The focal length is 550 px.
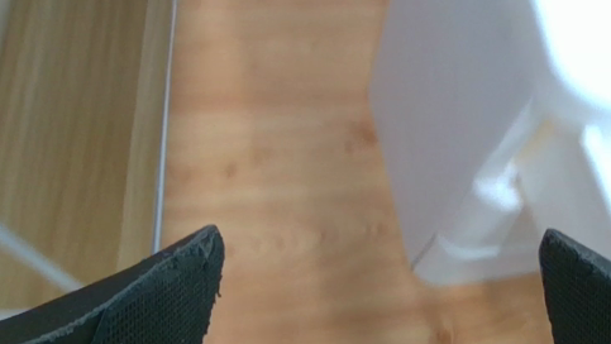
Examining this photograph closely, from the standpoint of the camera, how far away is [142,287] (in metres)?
0.11

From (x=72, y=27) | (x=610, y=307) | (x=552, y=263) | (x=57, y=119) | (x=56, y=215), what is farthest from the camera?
(x=72, y=27)

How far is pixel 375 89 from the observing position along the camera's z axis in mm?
457

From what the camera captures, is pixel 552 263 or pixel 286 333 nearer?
pixel 552 263

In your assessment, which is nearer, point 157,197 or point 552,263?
point 552,263

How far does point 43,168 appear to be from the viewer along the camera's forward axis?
423 millimetres

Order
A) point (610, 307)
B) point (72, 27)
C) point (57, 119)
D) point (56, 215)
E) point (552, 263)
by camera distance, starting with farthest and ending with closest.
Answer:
point (72, 27)
point (57, 119)
point (56, 215)
point (552, 263)
point (610, 307)

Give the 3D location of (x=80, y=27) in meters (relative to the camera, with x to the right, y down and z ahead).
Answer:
(-0.183, -0.120, 0.480)

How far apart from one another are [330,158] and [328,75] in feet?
0.27

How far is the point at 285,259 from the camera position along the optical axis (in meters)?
0.41

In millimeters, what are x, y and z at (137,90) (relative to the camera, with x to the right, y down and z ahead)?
(-131, -65, 456)

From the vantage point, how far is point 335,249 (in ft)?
1.36

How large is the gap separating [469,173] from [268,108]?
0.23m

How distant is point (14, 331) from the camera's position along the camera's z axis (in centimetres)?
8.5

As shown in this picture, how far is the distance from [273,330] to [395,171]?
149mm

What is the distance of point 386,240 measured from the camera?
41.9 cm

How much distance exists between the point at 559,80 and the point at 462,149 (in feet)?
0.34

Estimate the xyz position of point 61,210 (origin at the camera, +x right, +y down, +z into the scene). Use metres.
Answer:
(-0.168, 0.027, 0.408)

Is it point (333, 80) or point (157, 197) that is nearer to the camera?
point (157, 197)

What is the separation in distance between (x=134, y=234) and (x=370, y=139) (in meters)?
0.20

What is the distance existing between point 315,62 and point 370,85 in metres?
0.06

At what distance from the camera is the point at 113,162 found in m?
0.43

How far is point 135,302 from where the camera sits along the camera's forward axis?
0.336ft
